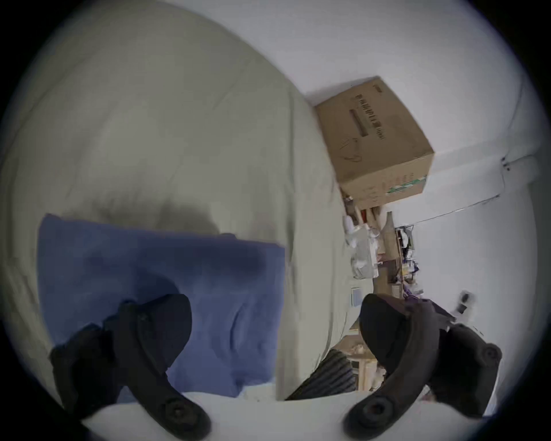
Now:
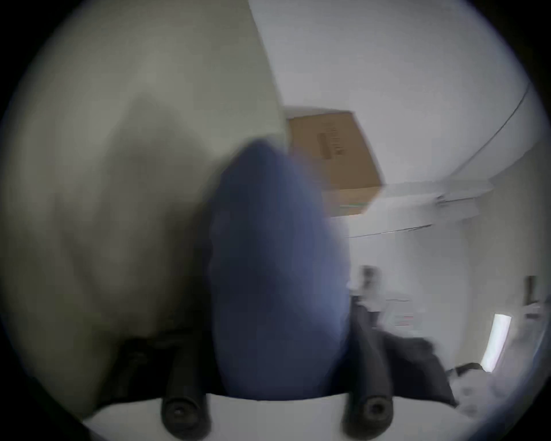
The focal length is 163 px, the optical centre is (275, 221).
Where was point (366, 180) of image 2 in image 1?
[412, 152]
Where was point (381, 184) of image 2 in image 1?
[433, 155]
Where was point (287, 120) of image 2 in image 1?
[313, 106]
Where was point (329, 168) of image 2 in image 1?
[367, 146]
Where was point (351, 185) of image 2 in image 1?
[396, 161]
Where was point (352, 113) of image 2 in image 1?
[379, 77]
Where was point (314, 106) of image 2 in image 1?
[335, 83]
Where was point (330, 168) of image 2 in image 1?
[369, 145]
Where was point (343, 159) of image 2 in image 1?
[380, 132]
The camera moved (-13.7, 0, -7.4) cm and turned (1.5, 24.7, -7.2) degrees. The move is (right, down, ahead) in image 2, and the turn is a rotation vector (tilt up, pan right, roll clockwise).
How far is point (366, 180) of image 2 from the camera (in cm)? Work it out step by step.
In image 1: (412, 152)
Lens distortion: too large to triangulate
Depth by eye ≈ 78.2 cm
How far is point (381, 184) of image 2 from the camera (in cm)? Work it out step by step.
In image 1: (433, 155)
Lens distortion: too large to triangulate
Depth by eye ≈ 75.6 cm
